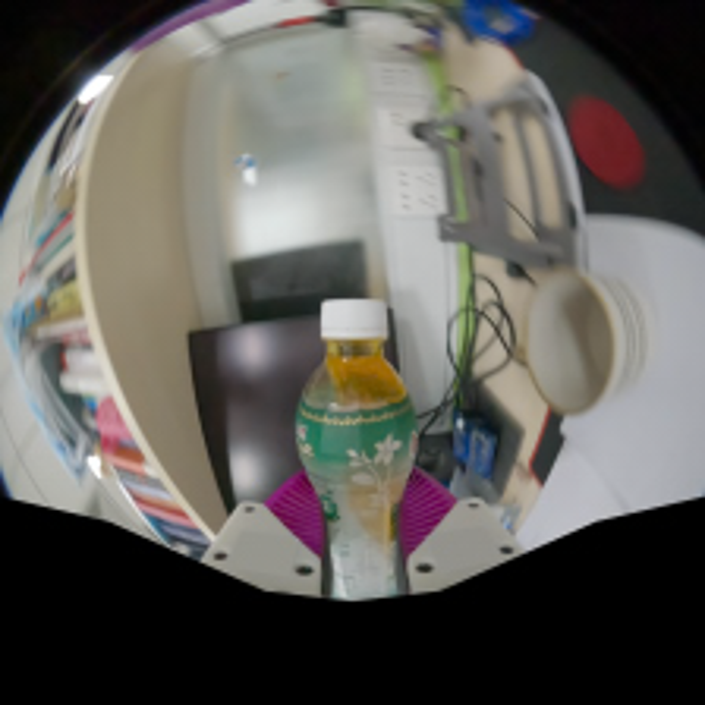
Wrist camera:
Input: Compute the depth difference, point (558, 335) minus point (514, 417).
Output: -176 millimetres
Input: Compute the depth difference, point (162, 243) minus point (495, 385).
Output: -85 millimetres
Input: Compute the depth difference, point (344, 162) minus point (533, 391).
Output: 74 millimetres
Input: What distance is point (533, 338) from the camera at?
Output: 159 millimetres
